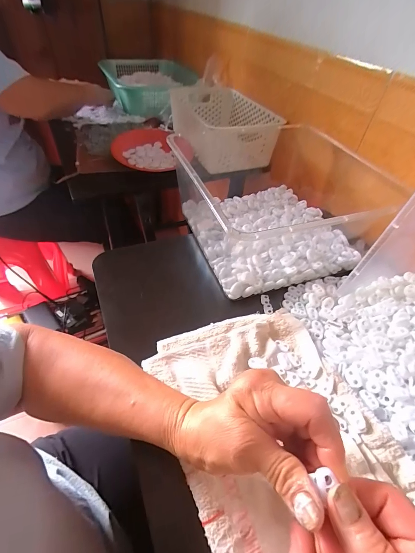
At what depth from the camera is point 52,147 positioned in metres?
1.024

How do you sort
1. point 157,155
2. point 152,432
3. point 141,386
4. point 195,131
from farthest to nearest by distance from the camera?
point 157,155 > point 195,131 > point 141,386 > point 152,432

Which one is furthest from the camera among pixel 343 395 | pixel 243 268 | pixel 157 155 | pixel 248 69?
pixel 248 69

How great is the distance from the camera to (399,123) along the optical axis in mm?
445

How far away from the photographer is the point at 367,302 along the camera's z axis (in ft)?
1.294

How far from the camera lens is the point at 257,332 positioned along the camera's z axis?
1.199ft

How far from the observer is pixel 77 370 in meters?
0.278

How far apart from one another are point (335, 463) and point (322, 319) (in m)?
0.245

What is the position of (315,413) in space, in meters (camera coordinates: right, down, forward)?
(0.070, 0.088, 0.179)

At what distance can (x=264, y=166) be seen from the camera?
0.742 meters

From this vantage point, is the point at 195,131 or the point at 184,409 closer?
the point at 184,409

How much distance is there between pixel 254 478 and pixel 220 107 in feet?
3.041

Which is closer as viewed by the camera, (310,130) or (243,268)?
(243,268)

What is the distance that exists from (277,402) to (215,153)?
62.4cm

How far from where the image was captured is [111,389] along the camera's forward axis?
0.262 meters

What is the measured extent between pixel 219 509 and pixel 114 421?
0.118 metres

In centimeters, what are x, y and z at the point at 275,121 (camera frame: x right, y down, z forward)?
(16.9, -38.6, 69.4)

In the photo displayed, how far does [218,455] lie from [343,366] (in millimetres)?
209

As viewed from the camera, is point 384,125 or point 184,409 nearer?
point 184,409

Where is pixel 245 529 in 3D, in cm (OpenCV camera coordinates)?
(3.2, 21.5, 23.6)

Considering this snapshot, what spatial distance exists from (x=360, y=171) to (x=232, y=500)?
0.576 metres

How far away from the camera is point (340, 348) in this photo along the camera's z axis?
1.153 feet

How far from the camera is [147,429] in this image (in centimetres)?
23.7
